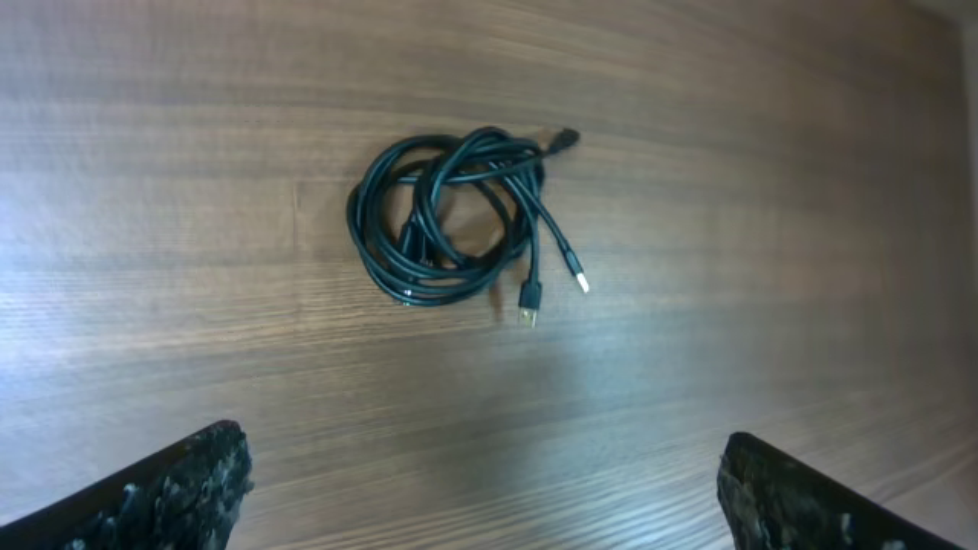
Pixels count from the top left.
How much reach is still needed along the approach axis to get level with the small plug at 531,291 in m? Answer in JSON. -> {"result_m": 0.245}
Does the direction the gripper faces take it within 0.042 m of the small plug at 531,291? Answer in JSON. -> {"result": false}
